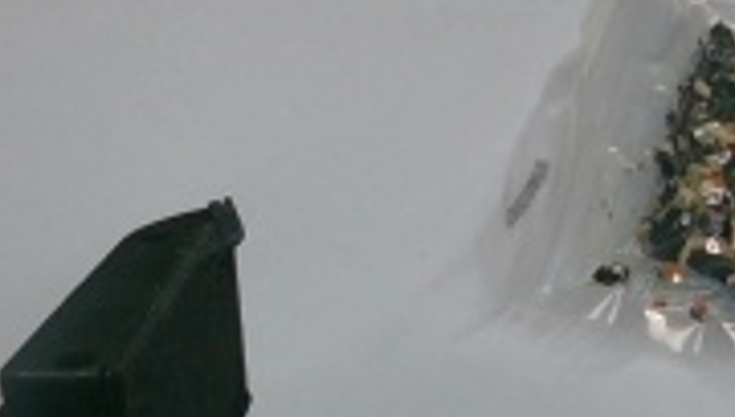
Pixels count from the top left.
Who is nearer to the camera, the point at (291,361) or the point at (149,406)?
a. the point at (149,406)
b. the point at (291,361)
a
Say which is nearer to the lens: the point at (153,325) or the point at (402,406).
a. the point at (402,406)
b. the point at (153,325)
b
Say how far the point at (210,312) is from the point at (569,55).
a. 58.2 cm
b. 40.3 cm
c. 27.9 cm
c
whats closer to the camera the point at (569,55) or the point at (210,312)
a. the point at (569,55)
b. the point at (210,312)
b
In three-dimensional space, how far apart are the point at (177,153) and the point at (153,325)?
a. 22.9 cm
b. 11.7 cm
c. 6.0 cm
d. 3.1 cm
a
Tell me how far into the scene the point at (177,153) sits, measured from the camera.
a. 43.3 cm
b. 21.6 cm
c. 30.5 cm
c
